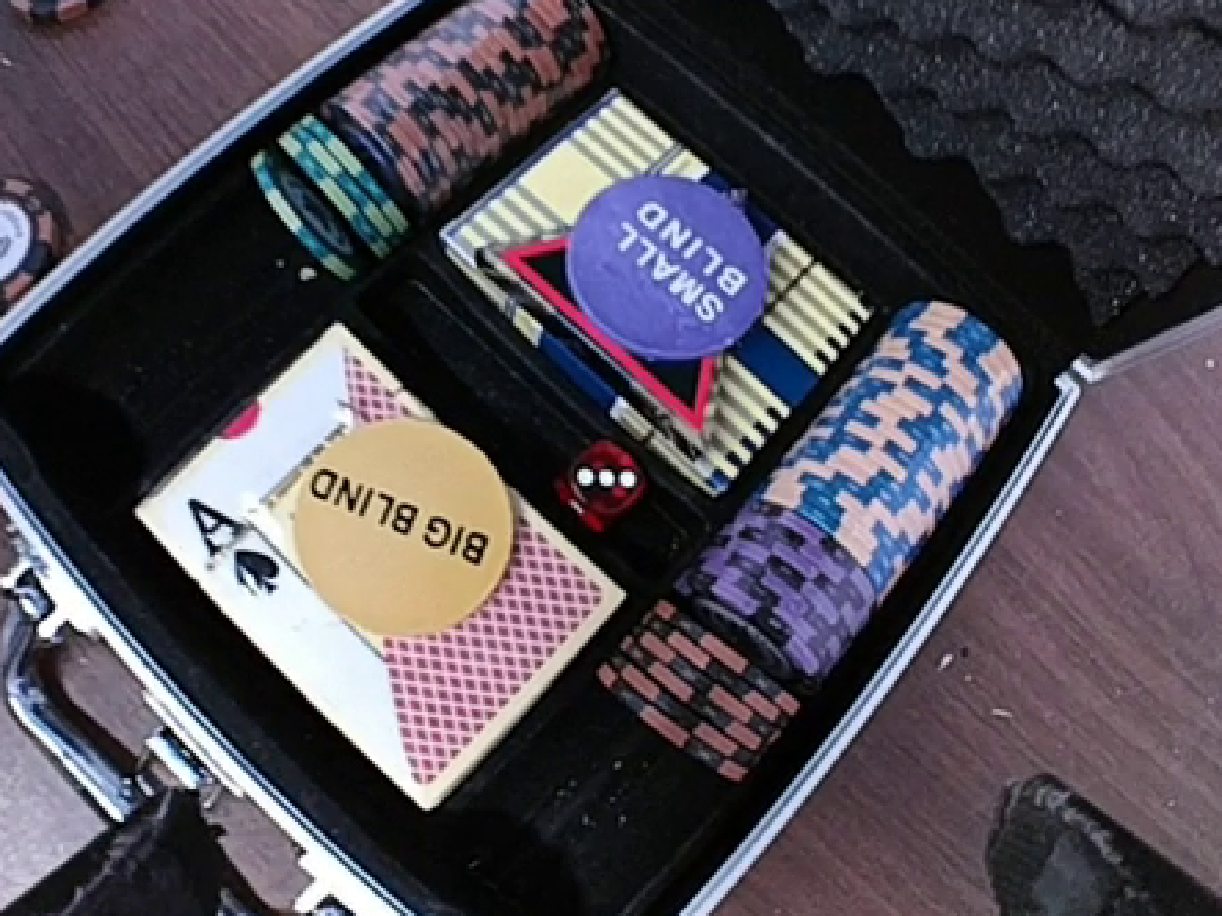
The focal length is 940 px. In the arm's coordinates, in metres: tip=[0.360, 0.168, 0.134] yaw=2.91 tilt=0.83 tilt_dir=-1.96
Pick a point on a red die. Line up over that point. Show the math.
Red die: pixel (602, 484)
Spot straight below the gripper: (531, 789)
Error right in the picture ~ 0.015 m
Error up in the picture ~ 0.069 m
Picture right, in the arm's axes = (cos(yaw), sin(yaw)) = (cos(2.91), sin(2.91)) = (-0.973, 0.230)
Picture up, in the arm's axes = (-sin(yaw), cos(yaw)) = (-0.230, -0.973)
Move = error right * picture right + error up * picture up = 0.015 * (-0.973, 0.230) + 0.069 * (-0.230, -0.973) = (-0.030, -0.064) m
Target = tip + move = (0.360, 0.168) + (-0.030, -0.064) = (0.330, 0.104) m
Distance to move = sqrt((-0.030)**2 + (-0.064)**2) = 0.071 m
Lined up before moving (within 0.02 m)? 0.071 >= 0.02, so no
